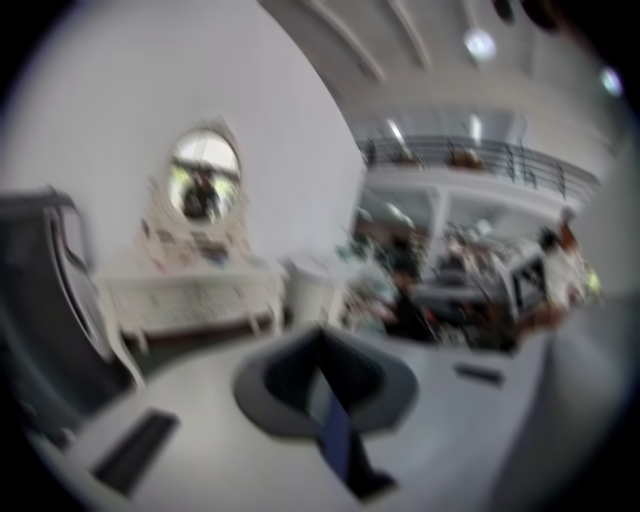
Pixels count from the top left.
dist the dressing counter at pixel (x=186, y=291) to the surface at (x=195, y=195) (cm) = 60
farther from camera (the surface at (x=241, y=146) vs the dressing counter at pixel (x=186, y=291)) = surface at (x=241, y=146)
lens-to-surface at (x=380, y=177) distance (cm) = 334
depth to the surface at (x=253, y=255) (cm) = 104
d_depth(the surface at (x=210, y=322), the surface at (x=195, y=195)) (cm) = 29
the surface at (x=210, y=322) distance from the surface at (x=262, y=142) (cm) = 148
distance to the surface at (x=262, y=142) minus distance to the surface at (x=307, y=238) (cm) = -58
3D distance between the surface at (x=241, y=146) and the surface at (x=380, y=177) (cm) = 347
